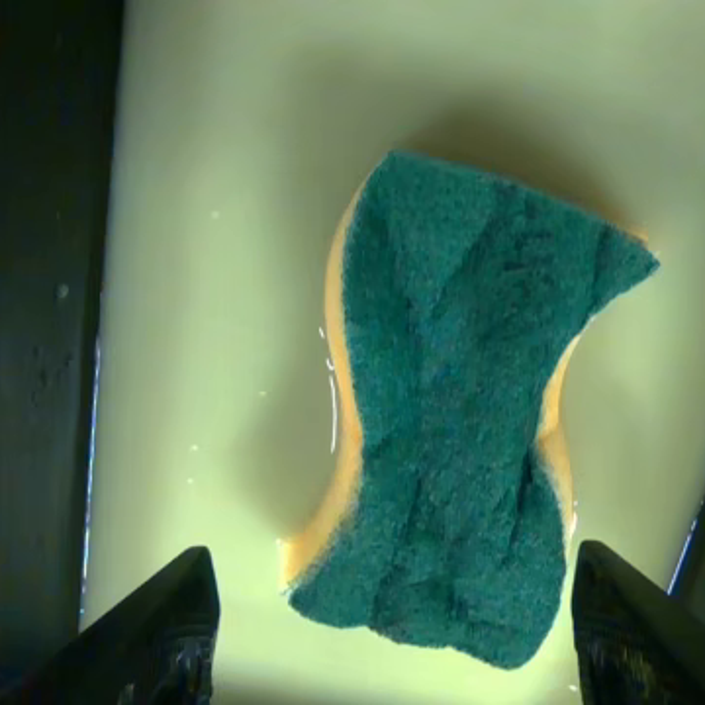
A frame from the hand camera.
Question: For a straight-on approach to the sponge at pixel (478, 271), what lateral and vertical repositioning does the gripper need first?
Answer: Right by 1.7 centimetres and up by 2.9 centimetres

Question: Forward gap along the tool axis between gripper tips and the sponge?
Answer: 5.6 centimetres

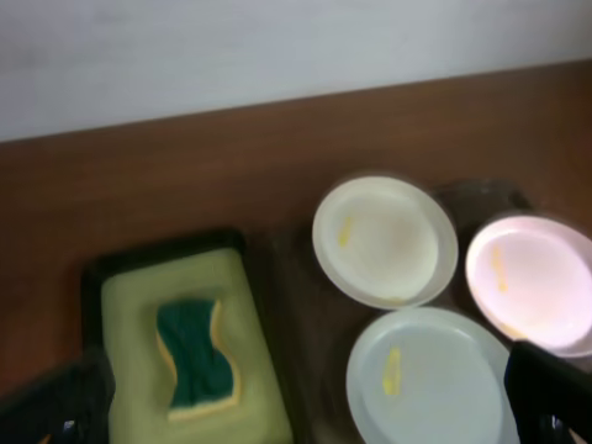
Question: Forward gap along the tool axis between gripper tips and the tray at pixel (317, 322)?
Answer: 29.9 centimetres

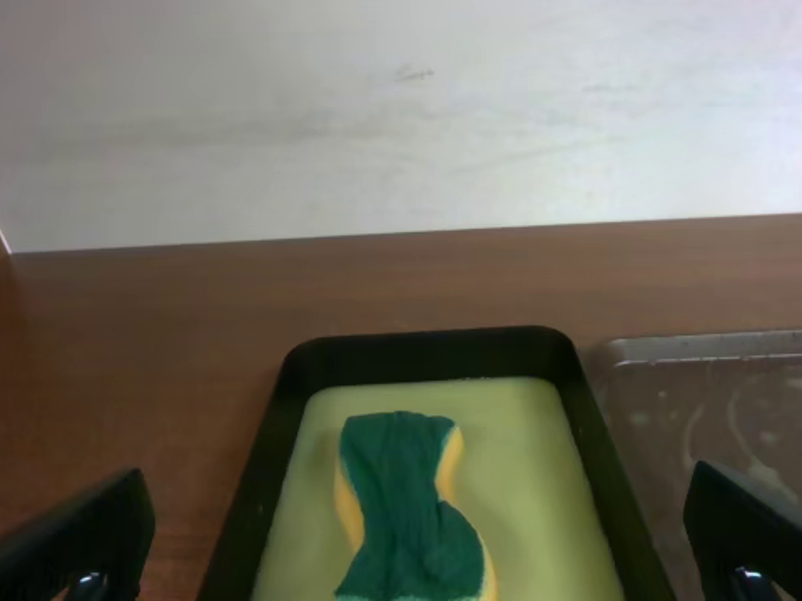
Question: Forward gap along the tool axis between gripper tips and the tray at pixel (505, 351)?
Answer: 25.1 centimetres

